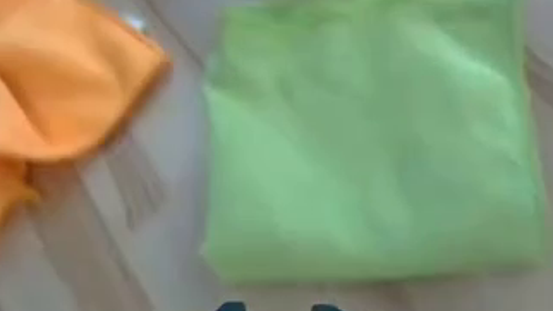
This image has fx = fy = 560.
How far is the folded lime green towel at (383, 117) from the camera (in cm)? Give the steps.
True size ≈ 15.0 cm
Edge pixels: (212, 136), (530, 101)
Size in the image = √((530 - 212)² + (136 - 101)²) = 320 px
Distance from the camera = focal length · true size / size in the image = 560 · 15.0 / 320 = 26.2 cm
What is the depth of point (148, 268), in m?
0.30
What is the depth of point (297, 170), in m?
0.28
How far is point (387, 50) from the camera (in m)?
0.28
